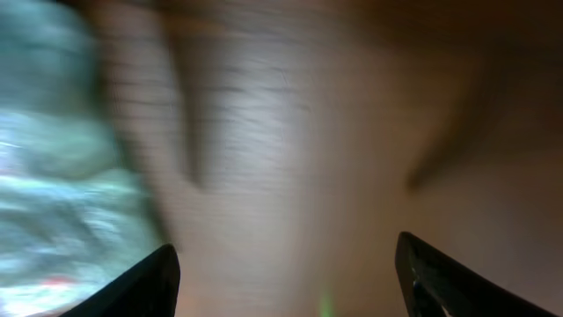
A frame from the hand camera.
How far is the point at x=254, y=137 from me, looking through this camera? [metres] 0.084 metres.
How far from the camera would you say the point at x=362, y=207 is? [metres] 0.107 metres.
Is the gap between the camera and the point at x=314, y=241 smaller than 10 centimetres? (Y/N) N.
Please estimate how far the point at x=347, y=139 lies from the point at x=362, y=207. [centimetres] 3.6 centimetres.
